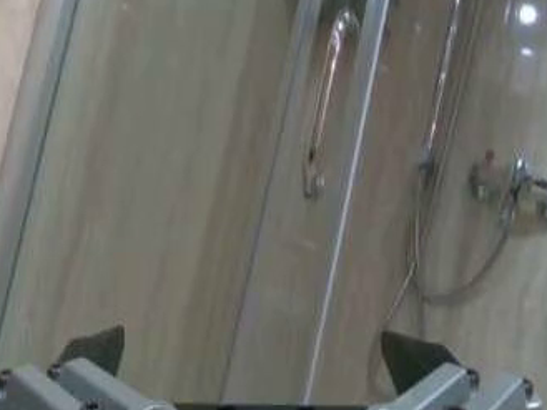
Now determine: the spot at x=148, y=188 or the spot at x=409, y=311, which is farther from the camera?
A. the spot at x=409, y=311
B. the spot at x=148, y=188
A
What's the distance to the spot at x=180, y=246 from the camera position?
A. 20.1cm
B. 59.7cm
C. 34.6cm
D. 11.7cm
B
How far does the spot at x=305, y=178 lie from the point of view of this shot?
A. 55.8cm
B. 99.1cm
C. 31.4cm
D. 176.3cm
A
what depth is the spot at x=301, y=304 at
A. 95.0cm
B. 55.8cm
B
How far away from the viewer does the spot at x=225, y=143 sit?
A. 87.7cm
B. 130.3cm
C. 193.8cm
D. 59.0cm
D
